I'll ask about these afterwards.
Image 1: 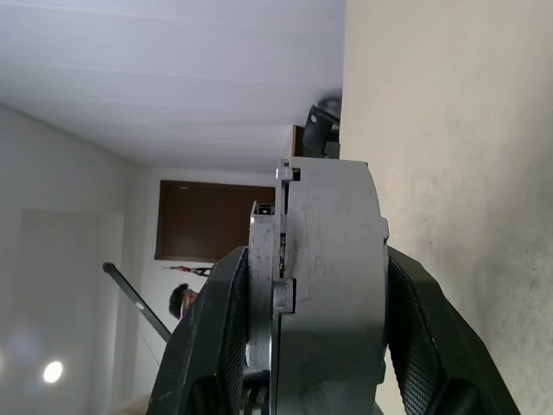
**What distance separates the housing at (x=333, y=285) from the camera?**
7.6 cm or so.

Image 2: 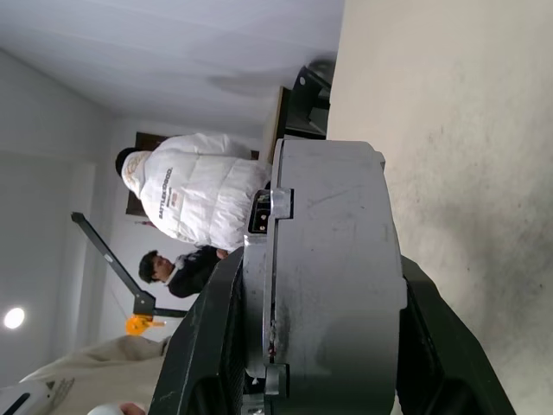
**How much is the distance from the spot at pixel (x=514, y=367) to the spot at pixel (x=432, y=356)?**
~14.6 cm

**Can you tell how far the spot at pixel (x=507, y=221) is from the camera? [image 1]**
17.8 cm.

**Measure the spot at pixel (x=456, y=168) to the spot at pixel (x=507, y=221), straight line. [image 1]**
Close to 5.8 cm.

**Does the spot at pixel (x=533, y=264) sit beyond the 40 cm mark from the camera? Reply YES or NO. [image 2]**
NO.

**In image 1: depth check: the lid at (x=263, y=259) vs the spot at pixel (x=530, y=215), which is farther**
The spot at pixel (x=530, y=215), I'd say.

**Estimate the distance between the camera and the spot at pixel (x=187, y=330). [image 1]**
That's 6.8 cm.

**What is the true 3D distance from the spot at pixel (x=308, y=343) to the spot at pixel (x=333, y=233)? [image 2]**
Approximately 2.3 cm.

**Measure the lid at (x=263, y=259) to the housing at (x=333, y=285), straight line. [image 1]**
1.8 cm

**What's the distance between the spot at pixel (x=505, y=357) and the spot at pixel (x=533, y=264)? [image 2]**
The distance is about 4.9 cm.

